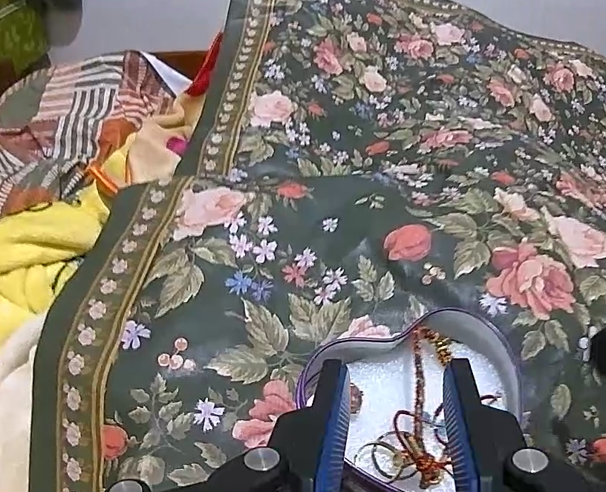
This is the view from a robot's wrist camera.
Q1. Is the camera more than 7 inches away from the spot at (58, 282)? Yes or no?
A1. yes

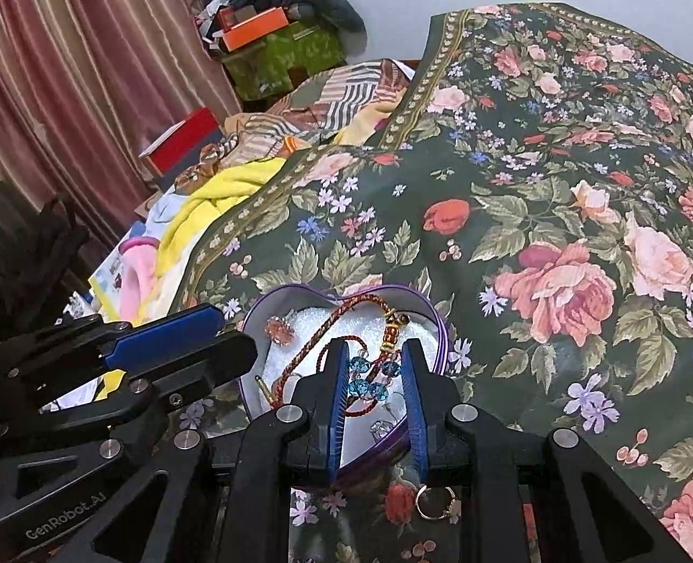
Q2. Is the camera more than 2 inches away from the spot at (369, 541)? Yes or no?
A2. yes

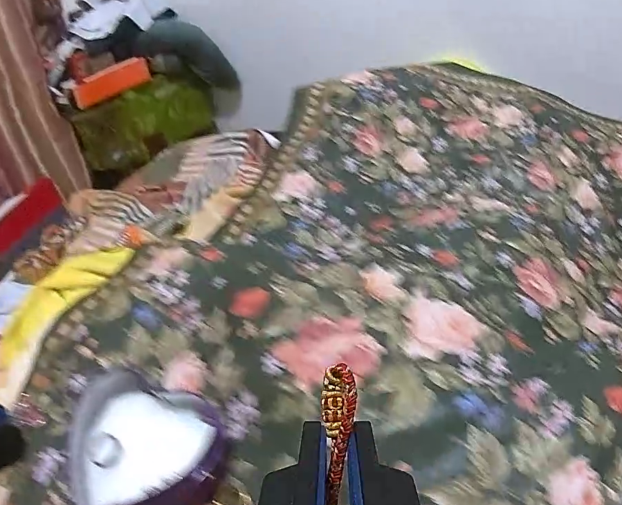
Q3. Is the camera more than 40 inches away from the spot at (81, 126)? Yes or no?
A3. yes

